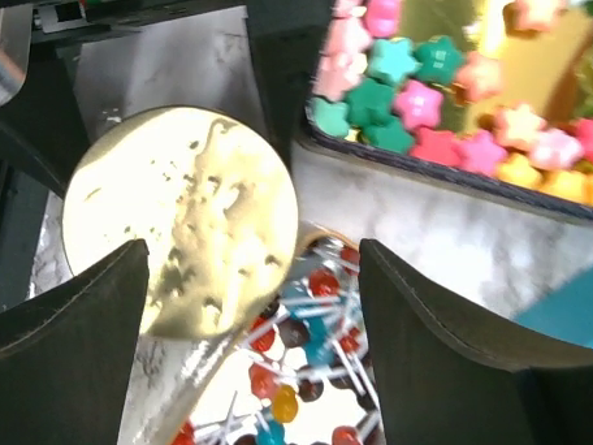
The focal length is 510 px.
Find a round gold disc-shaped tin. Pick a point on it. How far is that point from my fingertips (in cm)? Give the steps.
Where the fingertips would meet: at (251, 252), depth ≈ 14.9 cm
Round gold disc-shaped tin: at (181, 178), depth ≈ 17.7 cm
Ahead = object depth - fingertip depth = 17.7 - 14.9 = 2.8 cm
Right of the fingertips ≈ -2.6 cm
Down from the fingertips ≈ -2.2 cm
Distance = √(ahead² + right² + down²) = √(2.8² + (-2.6)² + (-2.2)²) = 4.4 cm
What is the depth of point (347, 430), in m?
0.239
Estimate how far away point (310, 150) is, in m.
0.246
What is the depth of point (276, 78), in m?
0.161
